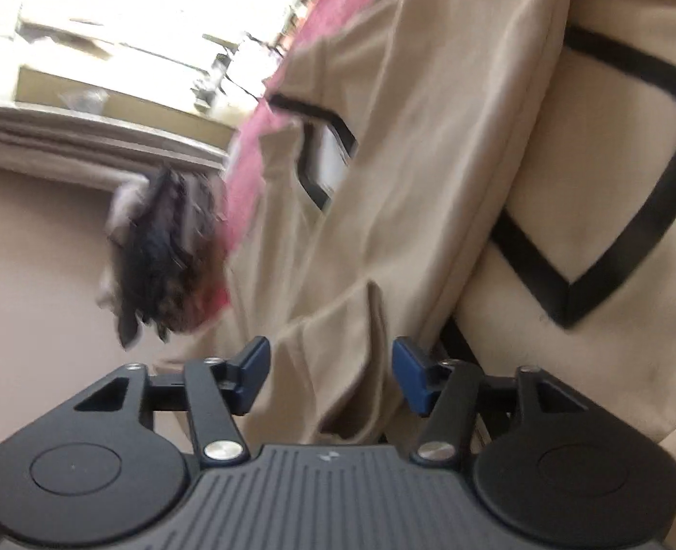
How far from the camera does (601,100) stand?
4.35 inches

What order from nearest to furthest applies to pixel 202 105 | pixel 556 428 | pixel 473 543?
pixel 473 543 < pixel 556 428 < pixel 202 105

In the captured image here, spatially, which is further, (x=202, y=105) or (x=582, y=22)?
(x=202, y=105)

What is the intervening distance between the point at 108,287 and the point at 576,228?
2.062 feet

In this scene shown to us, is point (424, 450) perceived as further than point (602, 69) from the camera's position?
No

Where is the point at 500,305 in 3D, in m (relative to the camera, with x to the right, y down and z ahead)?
(0.067, 0.013, 0.138)

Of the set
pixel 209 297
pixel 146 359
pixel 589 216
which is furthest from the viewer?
pixel 146 359

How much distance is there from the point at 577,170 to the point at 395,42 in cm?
14.1

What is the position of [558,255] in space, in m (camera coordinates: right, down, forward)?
(0.090, -0.008, 0.128)

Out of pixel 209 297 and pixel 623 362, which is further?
pixel 209 297

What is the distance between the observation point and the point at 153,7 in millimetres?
2208

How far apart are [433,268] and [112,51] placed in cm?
263.2

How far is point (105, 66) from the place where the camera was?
5.260 feet

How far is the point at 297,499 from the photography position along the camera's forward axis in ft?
0.155

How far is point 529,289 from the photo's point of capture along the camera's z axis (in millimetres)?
134

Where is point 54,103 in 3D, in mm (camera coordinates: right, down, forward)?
(-1393, -838, 1217)

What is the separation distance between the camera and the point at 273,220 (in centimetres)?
36.3

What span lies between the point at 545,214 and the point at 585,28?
100mm

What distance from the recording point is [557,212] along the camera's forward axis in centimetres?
13.0

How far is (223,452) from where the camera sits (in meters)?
0.057

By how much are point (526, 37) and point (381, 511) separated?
0.574 feet

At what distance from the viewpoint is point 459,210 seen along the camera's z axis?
14.4cm

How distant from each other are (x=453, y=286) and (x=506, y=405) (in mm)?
68
